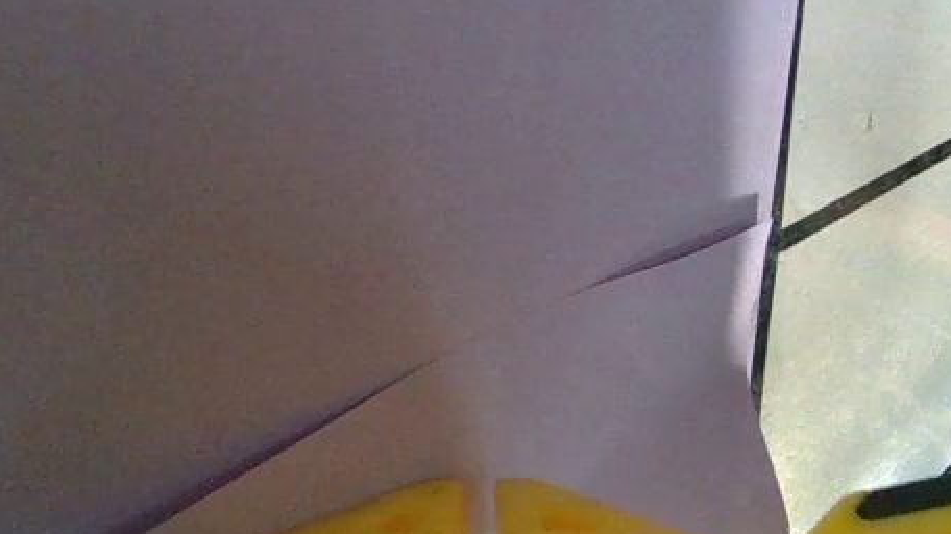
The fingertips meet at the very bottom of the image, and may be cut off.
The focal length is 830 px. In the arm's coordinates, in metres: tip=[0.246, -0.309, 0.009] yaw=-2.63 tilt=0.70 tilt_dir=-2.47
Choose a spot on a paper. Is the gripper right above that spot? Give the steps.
Paper: pixel (257, 55)
Spot straight below the gripper: (463, 509)
Error right in the image ≈ -0.021 m
Error up in the image ≈ 0.054 m
Image right, in the arm's axes = (cos(yaw), sin(yaw)) = (cos(-2.63), sin(-2.63)) = (-0.872, -0.490)
Image up, in the arm's axes = (-sin(yaw), cos(yaw)) = (0.490, -0.872)
Move = error right × image right + error up × image up = -0.021 × (-0.872, -0.490) + 0.054 × (0.490, -0.872) = (0.045, -0.037) m
Goal = tip + move = (0.246, -0.309) + (0.045, -0.037) = (0.291, -0.346) m
Distance to move = √(0.045² + (-0.037)²) = 0.058 m
Lined up (within 0.02 m)? 0.058 ≥ 0.02, so no
